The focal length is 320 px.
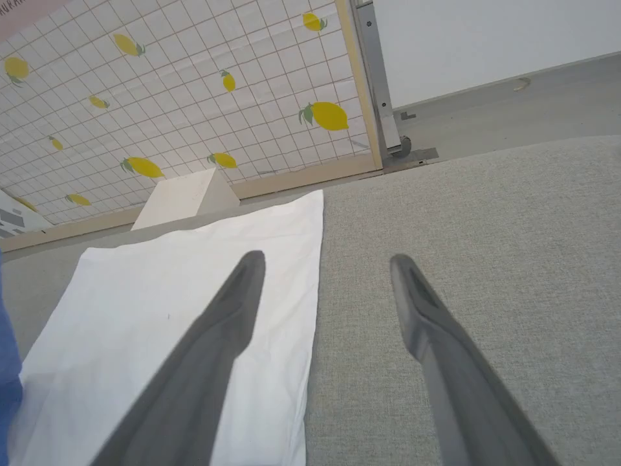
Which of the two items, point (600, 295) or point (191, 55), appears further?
point (191, 55)

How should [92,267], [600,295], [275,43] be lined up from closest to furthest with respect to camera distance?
[600,295], [92,267], [275,43]

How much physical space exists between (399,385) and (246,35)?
2.412ft

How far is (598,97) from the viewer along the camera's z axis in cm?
79.3

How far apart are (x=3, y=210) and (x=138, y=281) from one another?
1.30 metres

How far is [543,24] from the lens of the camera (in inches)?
29.95

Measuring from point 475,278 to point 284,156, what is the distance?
2.448ft

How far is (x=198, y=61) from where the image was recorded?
0.73m

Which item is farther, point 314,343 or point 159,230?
point 159,230

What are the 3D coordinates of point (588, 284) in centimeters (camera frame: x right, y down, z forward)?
(19.1, 3.5, 20.9)

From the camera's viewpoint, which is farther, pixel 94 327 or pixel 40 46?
pixel 40 46

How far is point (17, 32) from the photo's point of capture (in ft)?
2.29

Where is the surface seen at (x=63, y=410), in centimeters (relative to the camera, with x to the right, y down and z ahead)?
(-22.0, 15.8, 27.8)

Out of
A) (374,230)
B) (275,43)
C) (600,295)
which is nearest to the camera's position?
(600,295)

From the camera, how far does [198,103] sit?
80.6 centimetres

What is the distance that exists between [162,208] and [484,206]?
2.836ft

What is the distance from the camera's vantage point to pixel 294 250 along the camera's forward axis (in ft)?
1.03

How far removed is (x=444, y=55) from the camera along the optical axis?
33.08 inches

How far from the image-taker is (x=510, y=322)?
206 millimetres

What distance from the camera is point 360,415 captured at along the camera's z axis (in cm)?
19.4

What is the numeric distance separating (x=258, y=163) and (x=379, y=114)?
0.38 metres

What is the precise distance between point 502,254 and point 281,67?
2.161ft

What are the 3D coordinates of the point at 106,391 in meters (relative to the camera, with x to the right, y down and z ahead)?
(-0.178, 0.138, 0.275)
